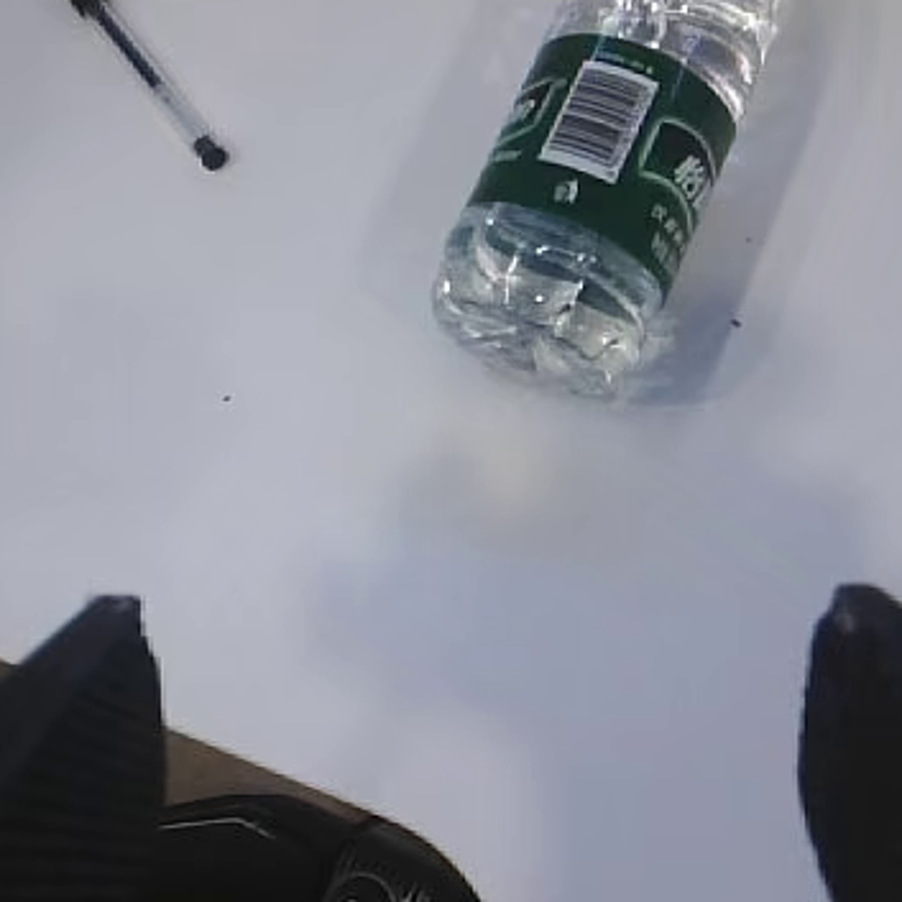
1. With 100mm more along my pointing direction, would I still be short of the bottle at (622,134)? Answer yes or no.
yes
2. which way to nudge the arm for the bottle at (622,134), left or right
right
